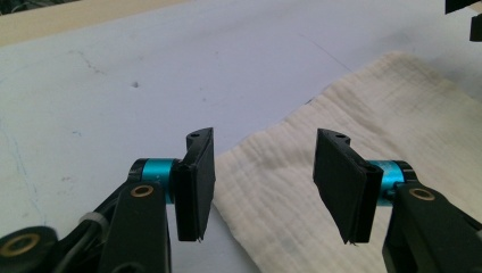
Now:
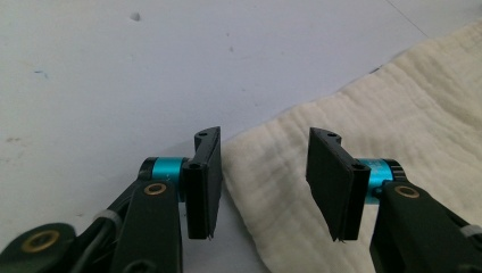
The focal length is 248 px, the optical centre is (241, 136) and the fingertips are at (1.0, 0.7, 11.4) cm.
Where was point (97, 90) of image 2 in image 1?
[114, 140]
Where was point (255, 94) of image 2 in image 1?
[222, 129]
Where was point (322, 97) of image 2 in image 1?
[269, 126]
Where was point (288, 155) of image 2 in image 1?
[247, 168]
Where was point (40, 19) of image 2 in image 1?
[71, 95]
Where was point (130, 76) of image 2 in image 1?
[135, 128]
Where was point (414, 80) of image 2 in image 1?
[337, 105]
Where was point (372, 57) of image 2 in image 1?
[306, 92]
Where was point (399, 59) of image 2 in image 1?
[326, 91]
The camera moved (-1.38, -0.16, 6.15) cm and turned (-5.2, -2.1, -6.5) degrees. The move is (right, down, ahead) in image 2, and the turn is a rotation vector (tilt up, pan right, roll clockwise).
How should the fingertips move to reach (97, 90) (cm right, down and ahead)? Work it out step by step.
In image 1: (114, 140)
Lens distortion: small
With the camera's turn undone = (114, 140) rotated by (5.2, 2.1, 6.5) degrees = (126, 104)
Shift in x = 126 - 97 = 29 px
Pixels from centre = 126 - 241 = -115 px
Depth = (focal length · move right - pixels from centre · move ahead) / shift = (248 · (-1.38) - (-115) · 6.15) / 29 = (-342.24 - (-707.25)) / 29 = 365.01 / 29 = 12.6 cm
Right of the camera = (x - centre x) · depth / focal length = (97 - 241) · 12.6 / 248 = -7.3 cm
Down from the camera = (y - centre y) · depth / focal length = (90 - 136) · 12.6 / 248 = -2.3 cm
From the fingertips = (right, down, depth) - fingertips = (-7.3, -2.3, 12.6) - (1.0, 0.7, 11.4) = (-8.3, -3.0, 1.2) cm
If I closed now, would that point be between the fingertips? no
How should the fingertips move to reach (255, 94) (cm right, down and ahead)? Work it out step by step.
In image 1: (222, 129)
Lens distortion: small
With the camera's turn undone = (222, 129) rotated by (5.2, 2.1, 6.5) degrees = (233, 105)
Shift in x = 233 - 255 = -22 px
Pixels from centre = 233 - 241 = -8 px
Depth = (focal length · move right - pixels from centre · move ahead) / shift = (248 · (-1.38) - (-8) · 6.15) / (-22) = (-342.24 - (-49.2)) / (-22) = -293.04 / (-22) = 13.3 cm
Right of the camera = (x - centre x) · depth / focal length = (255 - 241) · 13.3 / 248 = 0.8 cm
Down from the camera = (y - centre y) · depth / focal length = (94 - 136) · 13.3 / 248 = -2.3 cm
From the fingertips = (right, down, depth) - fingertips = (0.8, -2.3, 13.3) - (1.0, 0.7, 11.4) = (-0.2, -3.0, 1.9) cm
If I closed now, would that point be between the fingertips? no
